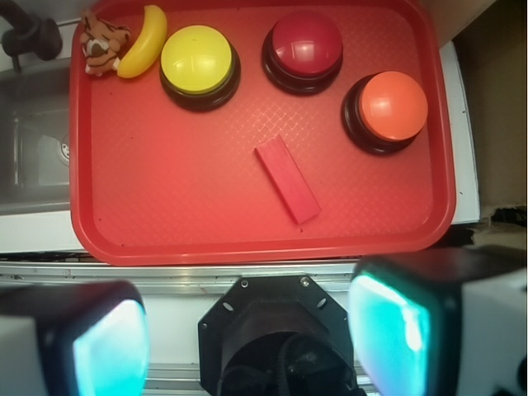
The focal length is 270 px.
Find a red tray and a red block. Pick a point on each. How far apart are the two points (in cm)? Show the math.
Red tray: pixel (247, 239), depth ≈ 28.8 cm
Red block: pixel (287, 180), depth ≈ 27.7 cm
Offset in the image plane ≈ 7.4 cm
Depth offset = 28.8 - 27.7 = 1.1 cm
Distance = sqrt(offset in the image plane^2 + depth offset^2) = sqrt(7.4^2 + 1.1^2) = 7.5 cm
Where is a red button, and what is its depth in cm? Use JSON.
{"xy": [304, 43], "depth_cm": 26.1}
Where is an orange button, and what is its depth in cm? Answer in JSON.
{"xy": [388, 110], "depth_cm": 25.8}
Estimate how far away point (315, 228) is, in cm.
28.8
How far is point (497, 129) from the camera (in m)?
0.269
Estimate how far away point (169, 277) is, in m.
0.284
